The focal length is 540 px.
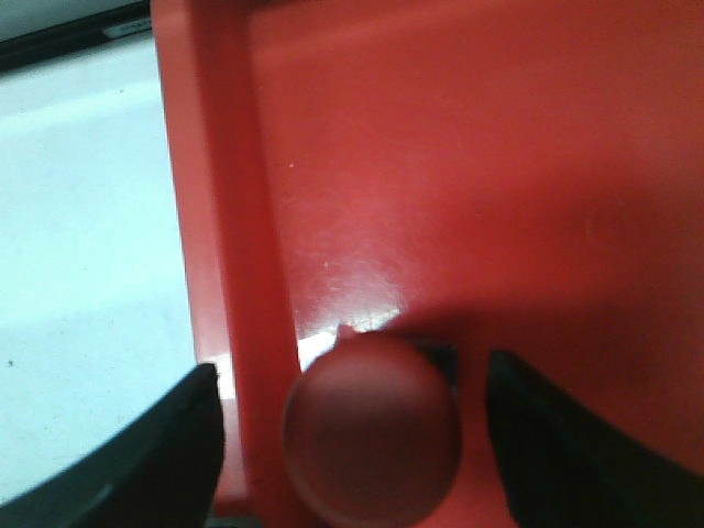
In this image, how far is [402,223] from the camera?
192 millimetres

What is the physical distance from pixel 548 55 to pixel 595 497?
159mm

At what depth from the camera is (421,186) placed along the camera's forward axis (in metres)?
0.19

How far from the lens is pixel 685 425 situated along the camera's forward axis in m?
0.17

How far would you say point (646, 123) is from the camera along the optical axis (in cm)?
18.1

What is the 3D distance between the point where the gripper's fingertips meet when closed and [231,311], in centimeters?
6.7

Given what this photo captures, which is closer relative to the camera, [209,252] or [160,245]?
[209,252]

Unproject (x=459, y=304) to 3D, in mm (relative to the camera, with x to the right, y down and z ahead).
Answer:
(38, 18, 185)

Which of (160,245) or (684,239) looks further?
(160,245)

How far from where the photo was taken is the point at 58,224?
22.2cm

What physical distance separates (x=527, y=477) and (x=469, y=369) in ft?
0.29

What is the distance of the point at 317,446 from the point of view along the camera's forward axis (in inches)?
4.46

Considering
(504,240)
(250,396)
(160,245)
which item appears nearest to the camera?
(250,396)

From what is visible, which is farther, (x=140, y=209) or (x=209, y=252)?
(x=140, y=209)

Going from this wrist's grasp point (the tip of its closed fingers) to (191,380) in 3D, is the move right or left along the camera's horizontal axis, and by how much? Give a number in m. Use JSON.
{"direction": "left", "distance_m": 0.033}

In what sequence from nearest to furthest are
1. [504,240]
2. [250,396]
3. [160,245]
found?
[250,396]
[504,240]
[160,245]

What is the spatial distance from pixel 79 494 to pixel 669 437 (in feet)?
0.56

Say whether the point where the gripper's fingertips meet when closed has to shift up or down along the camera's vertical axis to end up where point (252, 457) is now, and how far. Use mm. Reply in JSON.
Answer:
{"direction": "down", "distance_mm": 28}

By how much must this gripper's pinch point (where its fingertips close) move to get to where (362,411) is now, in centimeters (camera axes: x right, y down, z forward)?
(0.0, 0.1, -0.4)

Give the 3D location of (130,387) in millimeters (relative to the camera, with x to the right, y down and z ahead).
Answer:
(-83, 52, 206)

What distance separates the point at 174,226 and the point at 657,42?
0.601 feet

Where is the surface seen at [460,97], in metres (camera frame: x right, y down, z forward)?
(0.039, -0.054, 0.192)

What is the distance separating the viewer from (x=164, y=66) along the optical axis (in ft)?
0.59

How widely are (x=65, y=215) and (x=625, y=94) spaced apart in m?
0.21

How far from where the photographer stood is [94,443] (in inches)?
8.14

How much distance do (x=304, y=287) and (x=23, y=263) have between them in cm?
12.0

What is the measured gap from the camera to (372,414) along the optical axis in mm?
112
